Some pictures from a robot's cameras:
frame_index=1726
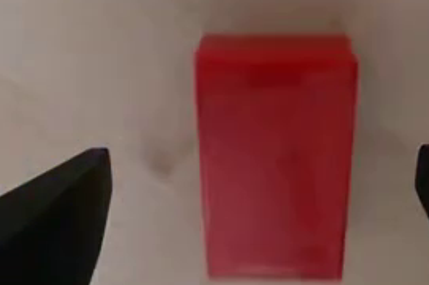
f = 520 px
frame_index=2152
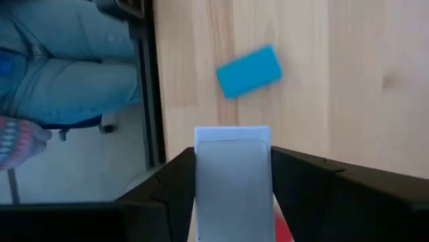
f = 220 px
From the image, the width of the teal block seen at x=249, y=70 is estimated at 3.6 centimetres.
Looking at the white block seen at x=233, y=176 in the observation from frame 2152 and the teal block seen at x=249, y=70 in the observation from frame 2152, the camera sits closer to the white block.
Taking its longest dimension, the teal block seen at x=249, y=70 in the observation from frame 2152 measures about 6.3 centimetres.
